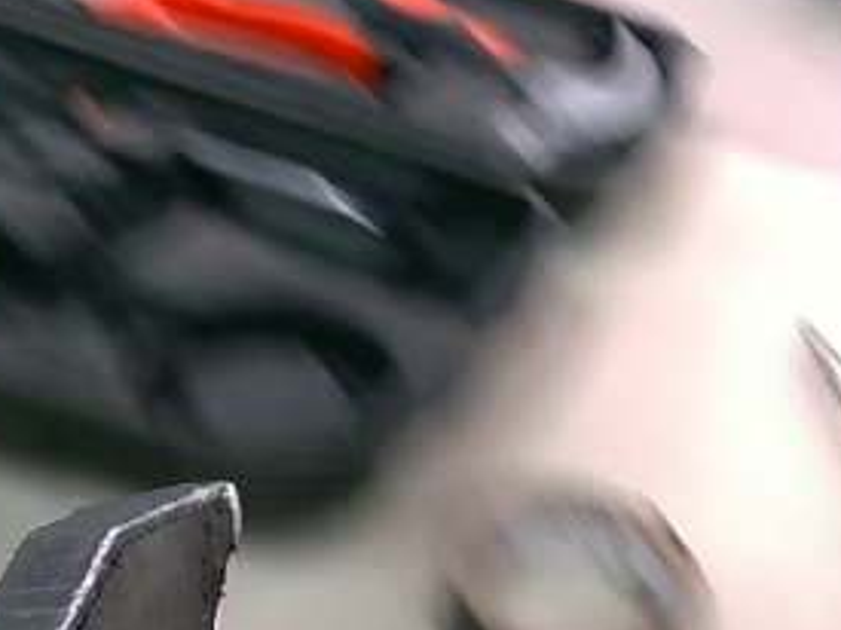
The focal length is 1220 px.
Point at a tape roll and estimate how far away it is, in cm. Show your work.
Location: (570, 588)
Opposite edges: (444, 576), (704, 616)
Apparent span = sqrt((704 - 444)^2 + (616 - 576)^2) = 263 px
Physical span: about 4.9 cm
Distance from the camera = focal length * physical span / apparent span = 1220 * 4.9 / 263 = 22.7 cm
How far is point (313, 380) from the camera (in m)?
0.249
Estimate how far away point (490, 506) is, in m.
0.242
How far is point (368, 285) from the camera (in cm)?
27.9
